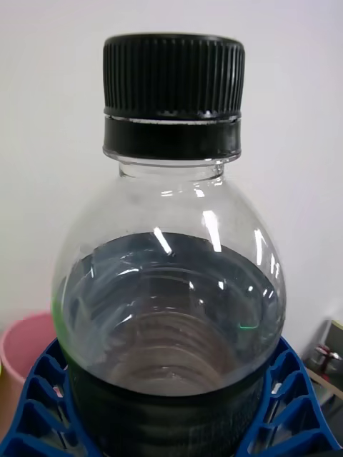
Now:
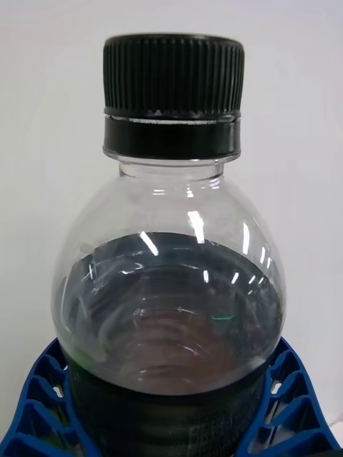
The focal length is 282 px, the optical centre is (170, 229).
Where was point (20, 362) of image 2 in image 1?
[25, 258]
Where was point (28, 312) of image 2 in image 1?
[36, 226]
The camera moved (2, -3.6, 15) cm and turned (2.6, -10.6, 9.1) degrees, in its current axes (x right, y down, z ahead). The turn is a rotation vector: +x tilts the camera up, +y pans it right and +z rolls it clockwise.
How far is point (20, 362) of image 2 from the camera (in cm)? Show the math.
Same point in image 1: (25, 258)
Lens distortion: small
With the camera's turn undone = (25, 258) rotated by (-2.6, 10.6, -9.1) degrees = (92, 286)
Disparity in y = 286 − 362 = -76 px
Pixels from centre = 286 − 229 = 57 px
Depth = (focal length × move down − pixels from centre × move ahead) / disparity = (282 × (-3.6) − 57 × 15) / (-76) = (-1015.2 − 855) / (-76) = -1870.2 / (-76) = 24.6 cm
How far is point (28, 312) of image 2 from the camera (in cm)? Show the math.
Same point in image 1: (36, 226)
Lens distortion: small
With the camera's turn undone = (36, 226) rotated by (-2.6, 10.6, -9.1) degrees = (97, 254)
Disparity in x = 97 − 28 = 69 px
Pixels from centre = 97 − 170 = -73 px
Depth = (focal length × move right − pixels from centre × move ahead) / disparity = (282 × 2 − (-73) × 15) / 69 = (564 − (-1095)) / 69 = 1659 / 69 = 24.0 cm
